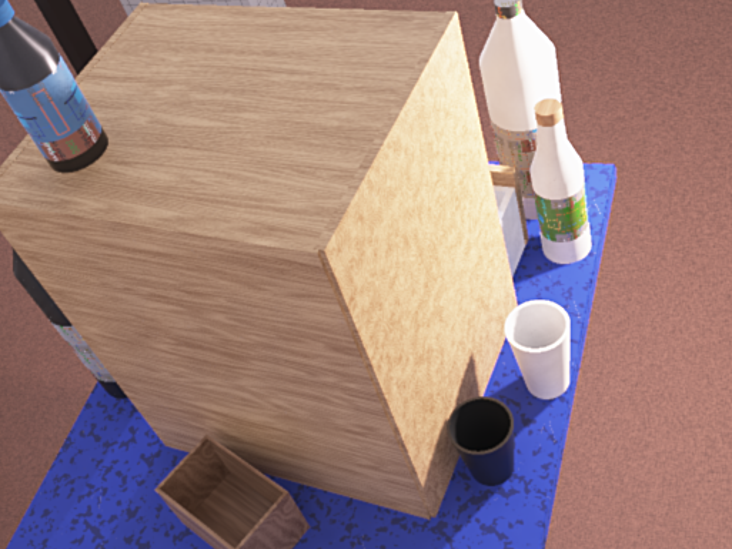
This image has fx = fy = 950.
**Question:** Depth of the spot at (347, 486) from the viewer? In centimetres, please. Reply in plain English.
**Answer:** By my estimate, the spot at (347, 486) is 104 cm from the camera.

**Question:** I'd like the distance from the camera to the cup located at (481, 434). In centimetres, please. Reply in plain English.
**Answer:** In this image, the depth of the cup located at (481, 434) is roughly 104 cm.

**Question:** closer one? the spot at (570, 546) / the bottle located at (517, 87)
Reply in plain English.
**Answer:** In the comparison between the spot at (570, 546) and the bottle located at (517, 87), the closer to the camera is the bottle located at (517, 87).

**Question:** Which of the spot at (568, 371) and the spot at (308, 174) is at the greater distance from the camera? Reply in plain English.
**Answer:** Ranking the spot at (568, 371) and the spot at (308, 174) by depth, the farther comes out as the spot at (568, 371).

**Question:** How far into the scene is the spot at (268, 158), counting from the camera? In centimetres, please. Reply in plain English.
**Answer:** In camera coordinates, the spot at (268, 158) has a depth of 79 cm.

